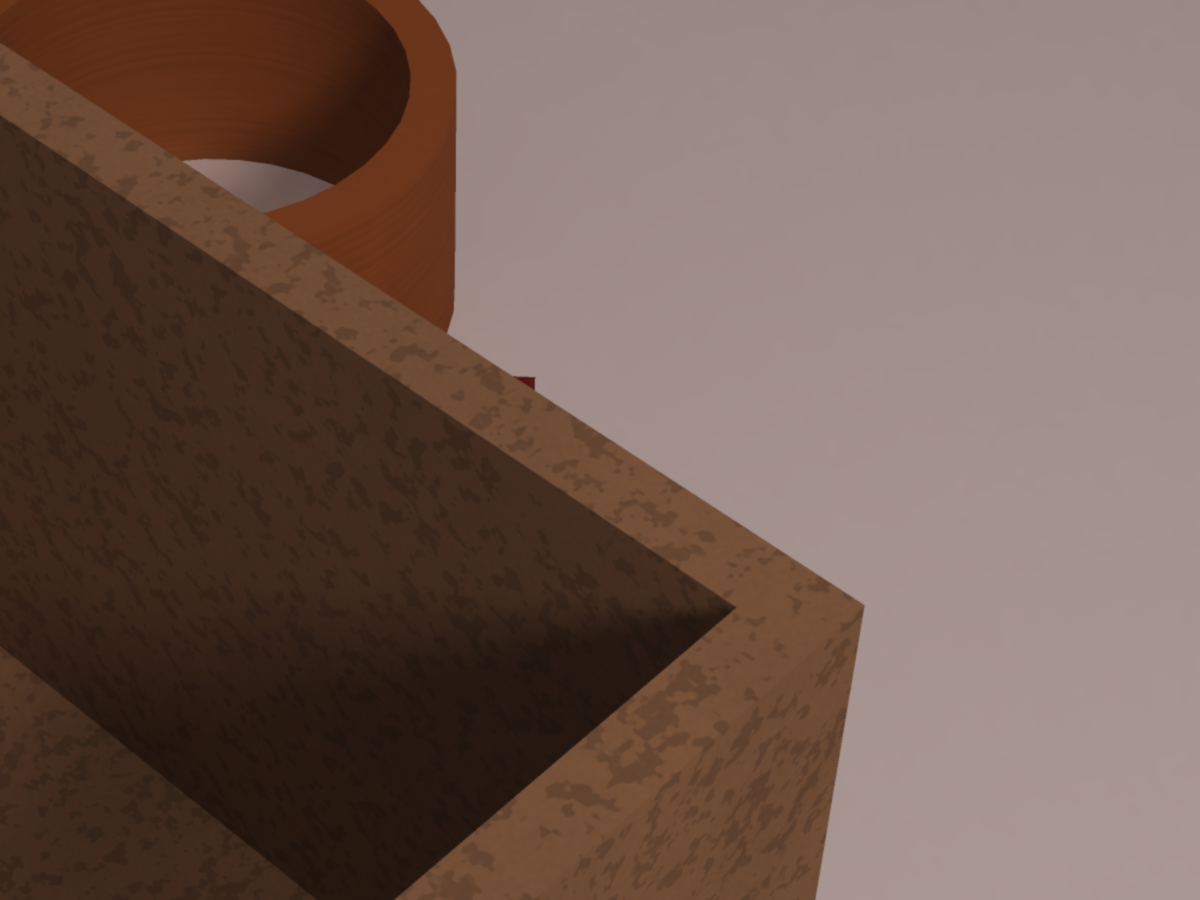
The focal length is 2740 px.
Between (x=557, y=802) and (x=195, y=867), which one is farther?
(x=195, y=867)

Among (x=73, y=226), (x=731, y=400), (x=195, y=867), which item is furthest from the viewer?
(x=731, y=400)

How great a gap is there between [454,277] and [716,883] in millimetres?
218

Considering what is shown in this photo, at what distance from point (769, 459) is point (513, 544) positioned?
0.549 ft

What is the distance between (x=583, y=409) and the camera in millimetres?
482

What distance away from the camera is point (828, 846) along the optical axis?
41.7cm

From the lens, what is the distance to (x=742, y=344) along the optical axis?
496 millimetres

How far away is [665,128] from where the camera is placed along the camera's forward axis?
1.771 ft

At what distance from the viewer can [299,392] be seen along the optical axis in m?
0.328

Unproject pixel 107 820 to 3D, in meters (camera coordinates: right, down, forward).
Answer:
(-0.074, 0.056, 0.411)

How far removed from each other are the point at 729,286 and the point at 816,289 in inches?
0.64

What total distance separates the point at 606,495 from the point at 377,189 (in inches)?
6.27

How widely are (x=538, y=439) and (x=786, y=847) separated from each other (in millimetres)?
54

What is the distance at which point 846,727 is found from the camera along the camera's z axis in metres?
0.434

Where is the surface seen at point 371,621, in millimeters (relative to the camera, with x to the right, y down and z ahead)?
(-29, 22, 346)

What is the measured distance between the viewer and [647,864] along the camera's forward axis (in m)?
0.280

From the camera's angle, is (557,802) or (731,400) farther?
(731,400)

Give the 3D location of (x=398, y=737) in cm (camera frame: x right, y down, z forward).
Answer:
(-2.6, 3.8, 35.8)

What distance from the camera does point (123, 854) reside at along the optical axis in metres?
0.407

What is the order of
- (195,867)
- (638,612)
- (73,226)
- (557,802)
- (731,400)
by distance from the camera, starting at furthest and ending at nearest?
(731,400), (195,867), (73,226), (638,612), (557,802)

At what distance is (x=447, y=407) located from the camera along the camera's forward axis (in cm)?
30.9

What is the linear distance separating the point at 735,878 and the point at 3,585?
0.161 metres

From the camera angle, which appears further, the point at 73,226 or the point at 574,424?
the point at 73,226
